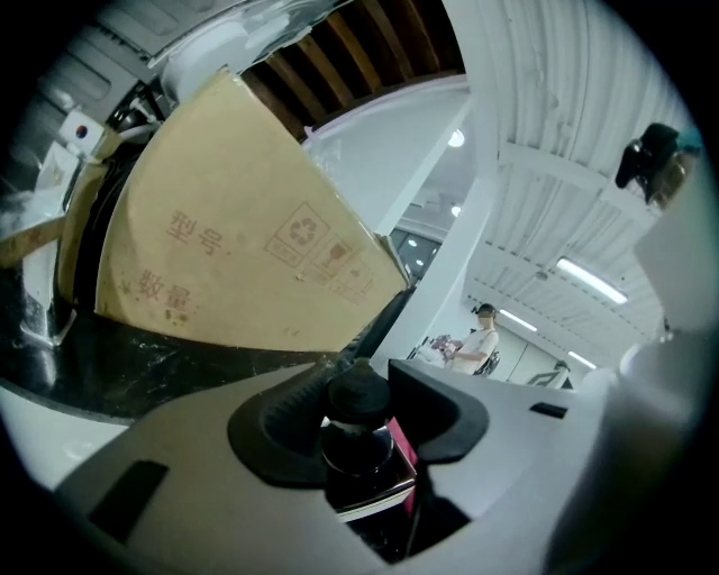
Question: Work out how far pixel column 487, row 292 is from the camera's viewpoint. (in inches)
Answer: 157.2 in or so.

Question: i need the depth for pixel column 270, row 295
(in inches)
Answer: 8.2 in or so.

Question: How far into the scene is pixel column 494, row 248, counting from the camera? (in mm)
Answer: Depth: 2484 mm.

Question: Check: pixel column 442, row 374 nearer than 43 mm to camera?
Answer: no

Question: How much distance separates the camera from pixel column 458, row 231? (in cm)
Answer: Its depth is about 130.8 cm.

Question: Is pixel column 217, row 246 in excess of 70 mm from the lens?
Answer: yes

